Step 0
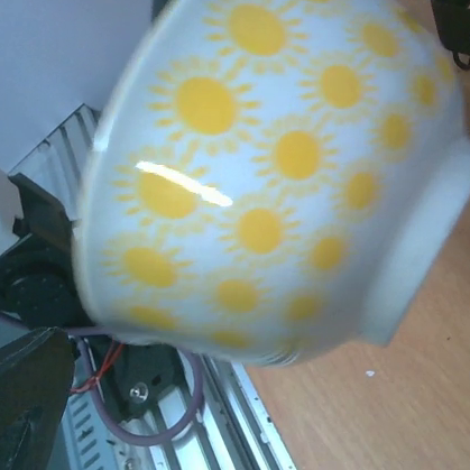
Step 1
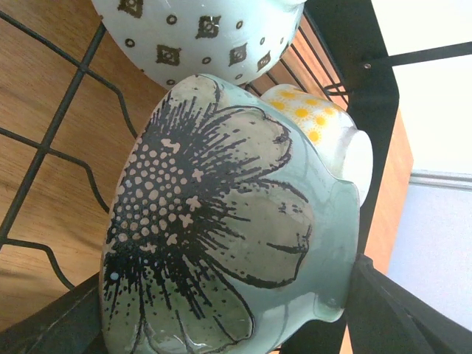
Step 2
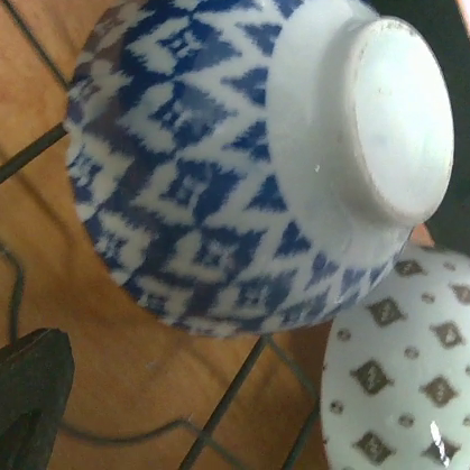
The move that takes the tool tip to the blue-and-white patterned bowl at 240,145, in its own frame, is 1 centimeter to the left, 4 centimeters up and 1 centimeter forward.
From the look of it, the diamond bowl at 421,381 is 14 centimeters from the camera.
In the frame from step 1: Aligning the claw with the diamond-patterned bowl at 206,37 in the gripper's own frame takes 1 centimeter to the left and 7 centimeters up.
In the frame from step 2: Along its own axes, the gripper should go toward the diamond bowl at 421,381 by 5 centimeters to the right and 4 centimeters down.
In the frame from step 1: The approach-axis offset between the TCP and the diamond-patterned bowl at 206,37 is 5 centimeters.
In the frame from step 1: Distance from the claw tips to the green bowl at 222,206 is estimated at 3 centimeters.
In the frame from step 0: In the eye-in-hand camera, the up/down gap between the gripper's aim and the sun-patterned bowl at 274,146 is 5 centimeters up.
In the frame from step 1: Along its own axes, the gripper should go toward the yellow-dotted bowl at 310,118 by 4 centimeters to the right and 3 centimeters up.
